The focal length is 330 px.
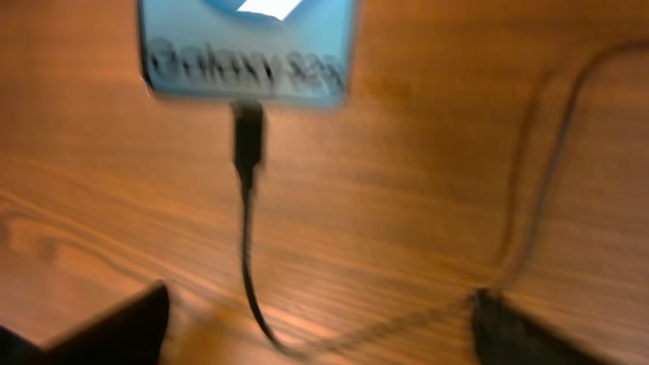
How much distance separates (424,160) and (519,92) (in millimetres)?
84

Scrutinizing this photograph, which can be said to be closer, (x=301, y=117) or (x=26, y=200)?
(x=301, y=117)

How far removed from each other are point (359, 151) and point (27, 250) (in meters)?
0.551

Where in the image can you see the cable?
(249,288)

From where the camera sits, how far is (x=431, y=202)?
271 mm

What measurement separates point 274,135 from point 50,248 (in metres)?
0.415

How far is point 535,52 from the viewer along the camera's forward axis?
237mm

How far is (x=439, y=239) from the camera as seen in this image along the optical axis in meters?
0.270

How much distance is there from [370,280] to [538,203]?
0.147 metres

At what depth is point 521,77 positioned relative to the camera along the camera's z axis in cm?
24.2

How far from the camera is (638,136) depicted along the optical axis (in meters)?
0.217

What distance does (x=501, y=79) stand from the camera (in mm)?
247

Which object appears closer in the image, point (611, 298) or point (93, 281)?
point (611, 298)

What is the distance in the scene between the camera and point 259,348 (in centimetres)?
34.5

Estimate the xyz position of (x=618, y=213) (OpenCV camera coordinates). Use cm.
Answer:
(20.3, 2.2, 22.3)

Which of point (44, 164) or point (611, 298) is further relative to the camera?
point (44, 164)

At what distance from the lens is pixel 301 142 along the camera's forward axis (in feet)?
1.030

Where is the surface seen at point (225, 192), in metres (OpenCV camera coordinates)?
(-0.102, 0.011, 0.352)
